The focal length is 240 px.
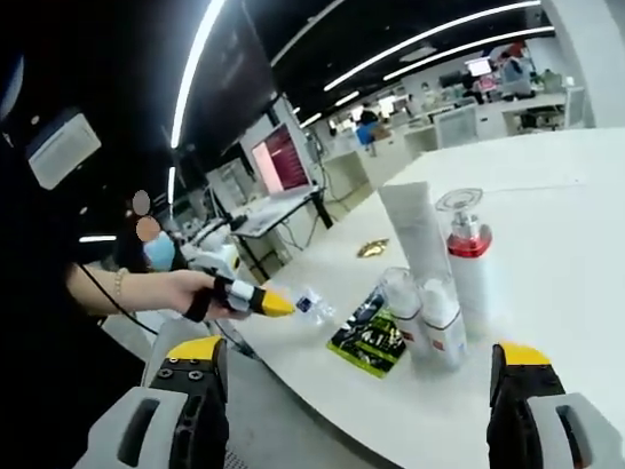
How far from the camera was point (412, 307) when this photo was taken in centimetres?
19.3

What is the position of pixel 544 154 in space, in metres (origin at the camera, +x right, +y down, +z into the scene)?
(0.689, -0.249, 0.448)

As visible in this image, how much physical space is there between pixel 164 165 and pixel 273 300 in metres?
4.87

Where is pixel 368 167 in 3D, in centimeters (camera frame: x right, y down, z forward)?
(72.7, -89.9, 308.8)

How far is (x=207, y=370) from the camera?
0.263 ft

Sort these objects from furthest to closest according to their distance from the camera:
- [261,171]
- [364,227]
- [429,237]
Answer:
[261,171], [364,227], [429,237]

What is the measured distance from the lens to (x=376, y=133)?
2.90 m

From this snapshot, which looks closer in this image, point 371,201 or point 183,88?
point 371,201

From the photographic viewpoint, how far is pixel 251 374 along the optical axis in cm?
33.2

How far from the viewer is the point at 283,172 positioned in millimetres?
856

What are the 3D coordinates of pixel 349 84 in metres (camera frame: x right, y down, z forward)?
(0.712, -3.353, 4.592)

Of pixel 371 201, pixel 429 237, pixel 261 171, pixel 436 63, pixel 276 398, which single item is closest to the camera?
pixel 429 237

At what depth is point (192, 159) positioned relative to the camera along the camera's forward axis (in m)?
1.59

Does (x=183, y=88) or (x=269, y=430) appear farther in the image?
(x=183, y=88)

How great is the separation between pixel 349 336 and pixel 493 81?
199.36 inches

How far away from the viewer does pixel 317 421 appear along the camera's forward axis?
0.24 meters

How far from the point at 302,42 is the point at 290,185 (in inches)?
138.18

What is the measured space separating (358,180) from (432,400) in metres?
3.81

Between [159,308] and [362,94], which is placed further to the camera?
[362,94]

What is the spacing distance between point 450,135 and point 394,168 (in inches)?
48.22

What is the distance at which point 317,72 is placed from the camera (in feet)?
13.48

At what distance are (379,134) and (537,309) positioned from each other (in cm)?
310.8

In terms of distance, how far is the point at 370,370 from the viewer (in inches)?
10.00
